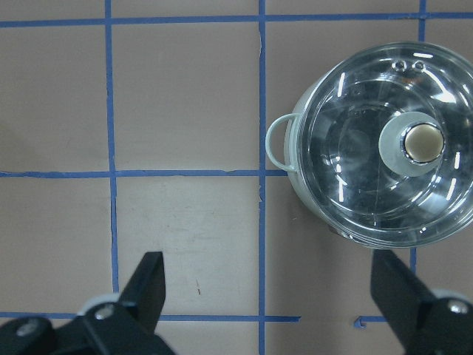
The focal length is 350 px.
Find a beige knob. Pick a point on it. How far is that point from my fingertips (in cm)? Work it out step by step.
Where the fingertips would meet: at (267, 260), depth ≈ 15.9 cm
Beige knob: at (424, 138), depth ≈ 33.5 cm
Forward = object depth - fingertip depth = 33.5 - 15.9 = 17.6 cm
Right of the fingertips ≈ 16.5 cm
Down from the fingertips ≈ -7.5 cm
Total distance = √(forward² + right² + down²) = √(17.6² + 16.5² + (-7.5)²) = 25.3 cm
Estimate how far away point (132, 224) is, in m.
0.544
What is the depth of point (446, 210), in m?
0.415
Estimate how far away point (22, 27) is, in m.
0.528
